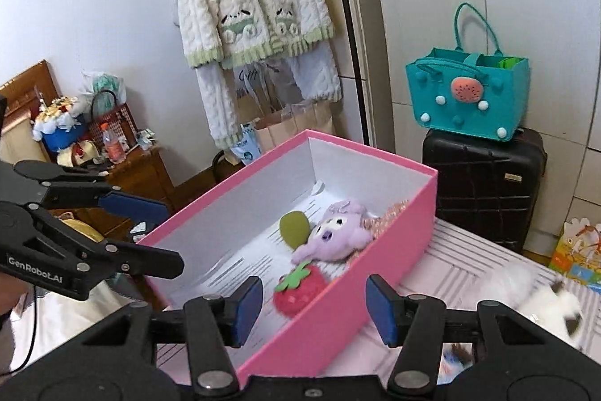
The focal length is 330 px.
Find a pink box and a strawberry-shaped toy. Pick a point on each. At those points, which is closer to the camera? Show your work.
Pink box: at (245, 204), depth ≈ 42.9 cm
Strawberry-shaped toy: at (299, 286), depth ≈ 35.1 cm
Comparison: 35.1 < 42.9
Answer: strawberry-shaped toy
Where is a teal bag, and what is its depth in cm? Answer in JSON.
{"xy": [476, 95], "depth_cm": 72.5}
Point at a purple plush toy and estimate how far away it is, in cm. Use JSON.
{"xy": [339, 234], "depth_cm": 38.6}
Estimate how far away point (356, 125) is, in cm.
149.3
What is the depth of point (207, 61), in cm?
100.0
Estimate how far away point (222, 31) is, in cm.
97.3
